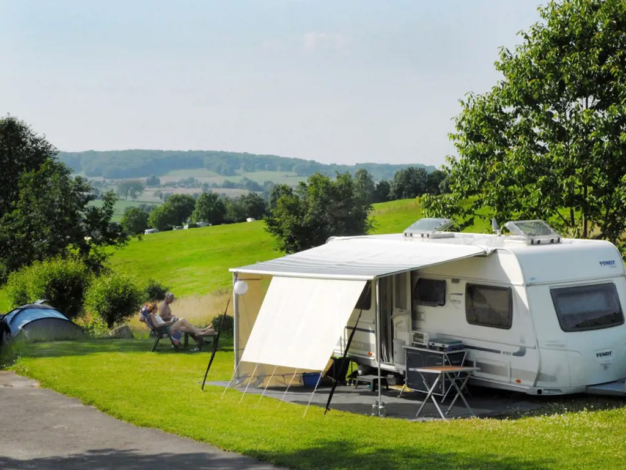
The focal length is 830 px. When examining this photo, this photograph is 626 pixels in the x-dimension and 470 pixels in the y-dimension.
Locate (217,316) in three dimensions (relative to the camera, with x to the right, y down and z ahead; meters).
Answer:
(-2.96, 2.53, 25.69)

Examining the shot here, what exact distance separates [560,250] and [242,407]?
5137 millimetres

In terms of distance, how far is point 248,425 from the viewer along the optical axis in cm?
1068

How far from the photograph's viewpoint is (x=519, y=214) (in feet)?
63.2

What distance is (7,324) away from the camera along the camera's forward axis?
848 inches

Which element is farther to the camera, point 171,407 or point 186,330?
point 186,330

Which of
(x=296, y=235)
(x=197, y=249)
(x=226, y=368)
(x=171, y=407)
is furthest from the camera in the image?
(x=197, y=249)

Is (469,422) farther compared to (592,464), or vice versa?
(469,422)

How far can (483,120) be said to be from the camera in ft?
65.5

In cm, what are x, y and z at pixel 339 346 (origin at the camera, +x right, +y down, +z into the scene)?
(47, 197, 1471)

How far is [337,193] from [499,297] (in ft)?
135

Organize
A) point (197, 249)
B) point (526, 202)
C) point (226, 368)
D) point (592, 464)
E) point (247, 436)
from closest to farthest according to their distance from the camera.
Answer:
1. point (592, 464)
2. point (247, 436)
3. point (226, 368)
4. point (526, 202)
5. point (197, 249)

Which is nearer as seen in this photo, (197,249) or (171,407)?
(171,407)

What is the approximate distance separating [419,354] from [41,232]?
28.7m

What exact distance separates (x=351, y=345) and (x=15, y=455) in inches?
248

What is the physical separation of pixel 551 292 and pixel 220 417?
494 cm

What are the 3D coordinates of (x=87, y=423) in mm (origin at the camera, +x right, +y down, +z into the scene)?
(-3049, 2553, 11234)

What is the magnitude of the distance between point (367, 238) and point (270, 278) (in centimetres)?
186

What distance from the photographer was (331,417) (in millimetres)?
11250

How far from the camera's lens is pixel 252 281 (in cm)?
1459

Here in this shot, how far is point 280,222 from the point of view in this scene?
168 feet

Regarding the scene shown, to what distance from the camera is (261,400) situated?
1250cm

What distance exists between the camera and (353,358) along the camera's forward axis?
566 inches
